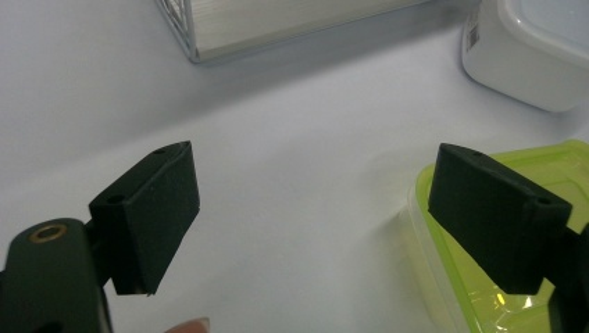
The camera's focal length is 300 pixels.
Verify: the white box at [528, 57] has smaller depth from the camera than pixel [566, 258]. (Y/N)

N

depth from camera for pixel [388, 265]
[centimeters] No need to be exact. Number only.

20

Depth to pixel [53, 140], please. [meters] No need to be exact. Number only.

0.19

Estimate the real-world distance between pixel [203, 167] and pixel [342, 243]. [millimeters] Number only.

105

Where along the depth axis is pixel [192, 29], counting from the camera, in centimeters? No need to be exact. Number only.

21

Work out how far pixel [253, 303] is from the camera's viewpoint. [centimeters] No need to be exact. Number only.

17

